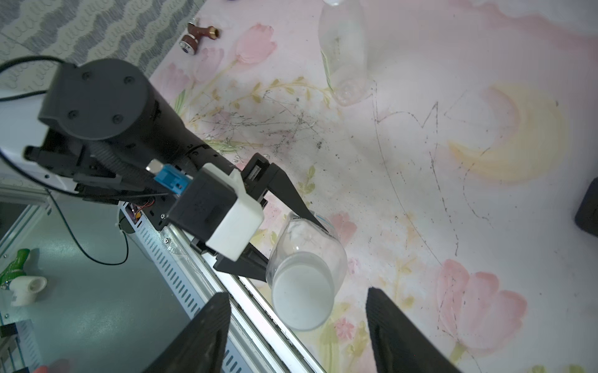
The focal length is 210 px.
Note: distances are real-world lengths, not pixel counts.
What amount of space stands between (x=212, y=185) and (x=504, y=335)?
40.4 cm

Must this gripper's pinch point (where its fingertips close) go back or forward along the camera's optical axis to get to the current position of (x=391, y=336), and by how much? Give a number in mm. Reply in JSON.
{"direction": "back", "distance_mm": 24}

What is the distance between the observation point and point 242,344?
36.5 cm

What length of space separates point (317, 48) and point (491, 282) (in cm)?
49.1

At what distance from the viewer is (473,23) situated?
37.4cm

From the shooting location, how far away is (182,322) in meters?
0.41

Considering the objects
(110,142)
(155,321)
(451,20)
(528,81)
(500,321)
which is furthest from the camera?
(155,321)

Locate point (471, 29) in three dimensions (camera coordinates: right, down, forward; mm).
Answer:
(313, -254, 373)

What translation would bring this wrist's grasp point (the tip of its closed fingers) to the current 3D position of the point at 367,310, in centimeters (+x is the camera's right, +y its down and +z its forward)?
(3.2, 0.4, 0.0)

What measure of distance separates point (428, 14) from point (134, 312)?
0.81m

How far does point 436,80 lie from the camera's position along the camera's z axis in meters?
0.37

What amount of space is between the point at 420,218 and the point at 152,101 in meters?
0.37

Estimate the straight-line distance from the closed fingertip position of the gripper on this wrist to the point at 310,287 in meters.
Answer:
0.03

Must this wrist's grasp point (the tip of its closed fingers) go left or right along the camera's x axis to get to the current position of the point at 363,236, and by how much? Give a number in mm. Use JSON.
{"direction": "right", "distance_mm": 111}

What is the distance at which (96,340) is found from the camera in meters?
0.45

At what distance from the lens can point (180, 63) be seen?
57.2 centimetres

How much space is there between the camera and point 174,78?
1.858ft

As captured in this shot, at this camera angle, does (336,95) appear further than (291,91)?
No

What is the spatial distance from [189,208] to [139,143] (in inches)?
3.14

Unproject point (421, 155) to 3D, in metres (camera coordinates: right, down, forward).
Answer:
(0.211, -0.042, 0.351)

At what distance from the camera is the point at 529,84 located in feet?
1.08

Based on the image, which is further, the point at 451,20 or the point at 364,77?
the point at 451,20

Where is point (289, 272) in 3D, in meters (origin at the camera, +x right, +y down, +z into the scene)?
(-0.004, 0.051, 0.127)

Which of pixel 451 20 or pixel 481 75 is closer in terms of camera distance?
pixel 481 75

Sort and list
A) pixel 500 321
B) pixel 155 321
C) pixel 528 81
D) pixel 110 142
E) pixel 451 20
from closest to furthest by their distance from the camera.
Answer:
pixel 110 142, pixel 500 321, pixel 528 81, pixel 451 20, pixel 155 321

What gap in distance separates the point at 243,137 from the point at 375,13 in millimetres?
368

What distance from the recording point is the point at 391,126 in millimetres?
375
